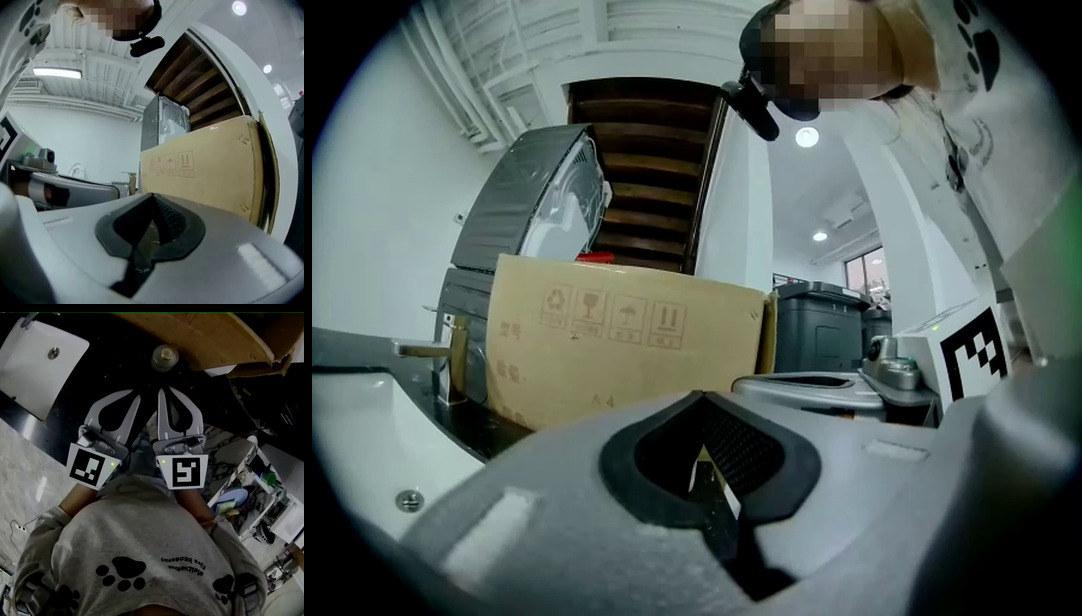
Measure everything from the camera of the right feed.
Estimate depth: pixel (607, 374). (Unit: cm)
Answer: I'd say 24.6 centimeters.
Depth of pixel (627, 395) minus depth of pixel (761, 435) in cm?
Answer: About 19.1 centimeters further away.
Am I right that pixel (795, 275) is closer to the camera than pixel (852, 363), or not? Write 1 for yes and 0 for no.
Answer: 0
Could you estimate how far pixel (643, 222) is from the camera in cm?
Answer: That's 168.6 centimeters.
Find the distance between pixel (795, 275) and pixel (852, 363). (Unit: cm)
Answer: It's about 650.1 centimeters.
